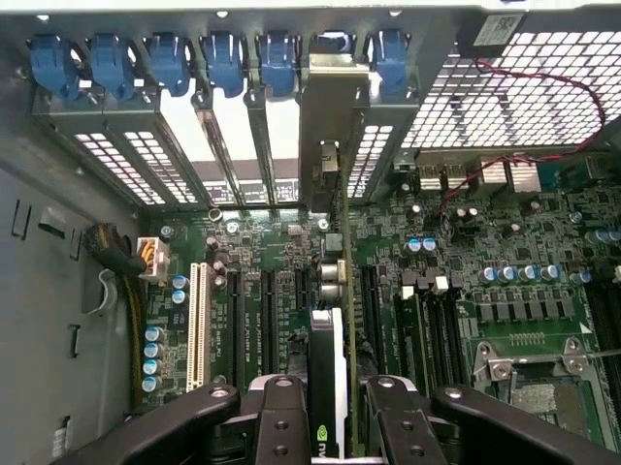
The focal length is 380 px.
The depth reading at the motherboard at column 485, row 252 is 246 mm.
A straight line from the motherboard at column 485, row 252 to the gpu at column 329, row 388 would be 175 mm long.
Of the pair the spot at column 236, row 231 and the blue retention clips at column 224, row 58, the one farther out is the spot at column 236, row 231.
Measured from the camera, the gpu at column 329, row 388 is 113 mm away.
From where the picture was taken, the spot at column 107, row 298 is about 183 mm away.
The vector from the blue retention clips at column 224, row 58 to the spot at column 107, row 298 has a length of 125 mm.
